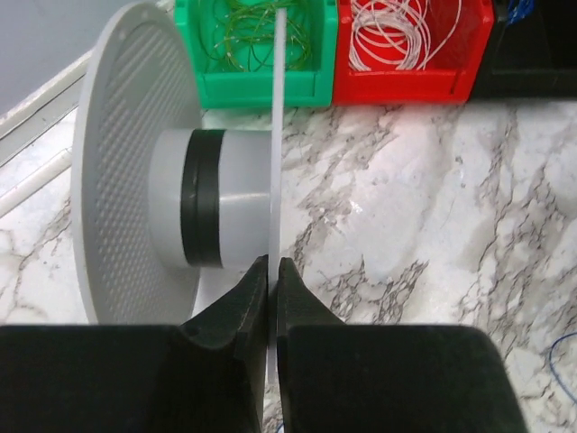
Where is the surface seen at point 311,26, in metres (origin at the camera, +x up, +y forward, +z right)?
(0.174, 0.315, 0.018)

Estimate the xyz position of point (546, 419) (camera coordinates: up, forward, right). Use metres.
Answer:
(-0.164, 0.289, 0.211)

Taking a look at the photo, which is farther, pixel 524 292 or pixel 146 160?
pixel 524 292

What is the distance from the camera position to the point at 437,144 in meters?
0.332

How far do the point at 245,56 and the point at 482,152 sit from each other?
0.243 metres

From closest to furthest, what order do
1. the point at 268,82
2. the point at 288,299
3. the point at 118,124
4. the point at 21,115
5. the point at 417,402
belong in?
the point at 417,402 < the point at 288,299 < the point at 118,124 < the point at 268,82 < the point at 21,115

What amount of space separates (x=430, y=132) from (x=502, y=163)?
7.4 cm

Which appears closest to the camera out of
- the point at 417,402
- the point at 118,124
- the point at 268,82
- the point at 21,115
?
the point at 417,402

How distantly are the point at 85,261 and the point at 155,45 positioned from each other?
0.097 metres

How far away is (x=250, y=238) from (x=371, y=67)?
250 mm

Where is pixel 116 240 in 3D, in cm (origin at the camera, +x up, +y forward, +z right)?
(-0.7, 13.4, -6.7)

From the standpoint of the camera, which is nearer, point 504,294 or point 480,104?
point 504,294

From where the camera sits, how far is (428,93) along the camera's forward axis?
305 mm

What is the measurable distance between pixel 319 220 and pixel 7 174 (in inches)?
10.99

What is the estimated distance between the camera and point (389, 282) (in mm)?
305

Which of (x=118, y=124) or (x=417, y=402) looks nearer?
(x=417, y=402)

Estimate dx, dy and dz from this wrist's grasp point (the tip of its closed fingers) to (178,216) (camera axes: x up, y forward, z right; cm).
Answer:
(2.1, 0.9, -4.4)

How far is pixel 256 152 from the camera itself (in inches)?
6.55

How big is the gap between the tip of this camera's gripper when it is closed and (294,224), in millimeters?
163

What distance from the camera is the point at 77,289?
293 millimetres

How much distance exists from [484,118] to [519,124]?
0.035 metres

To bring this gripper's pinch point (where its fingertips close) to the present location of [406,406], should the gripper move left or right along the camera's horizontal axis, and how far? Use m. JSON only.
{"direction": "right", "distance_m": 0.016}

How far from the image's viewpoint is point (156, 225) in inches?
6.20

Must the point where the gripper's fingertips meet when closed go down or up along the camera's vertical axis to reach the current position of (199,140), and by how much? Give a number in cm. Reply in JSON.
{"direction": "up", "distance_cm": 5.7}

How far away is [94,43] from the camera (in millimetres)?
337

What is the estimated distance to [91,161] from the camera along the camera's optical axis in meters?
0.115

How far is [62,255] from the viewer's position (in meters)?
0.298
